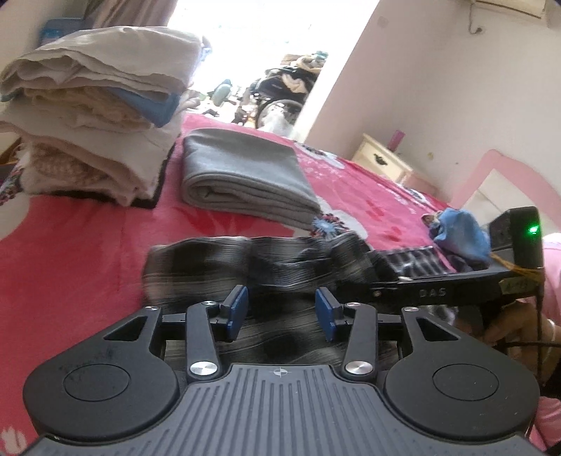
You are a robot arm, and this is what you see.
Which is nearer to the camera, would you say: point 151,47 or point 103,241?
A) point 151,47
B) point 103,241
A)
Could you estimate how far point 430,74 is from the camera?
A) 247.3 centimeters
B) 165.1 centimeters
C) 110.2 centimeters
B)
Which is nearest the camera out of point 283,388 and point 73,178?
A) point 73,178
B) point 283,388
B)
